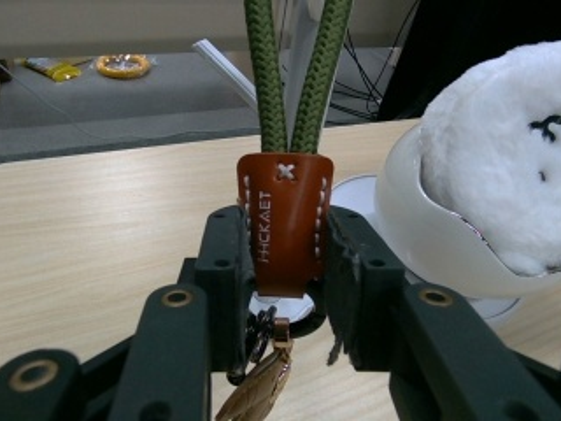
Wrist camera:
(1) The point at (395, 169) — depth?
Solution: 25.7 cm
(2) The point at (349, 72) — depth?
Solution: 204.1 cm
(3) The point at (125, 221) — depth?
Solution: 30.1 cm
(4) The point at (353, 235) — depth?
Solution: 9.0 cm
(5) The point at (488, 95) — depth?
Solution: 22.4 cm
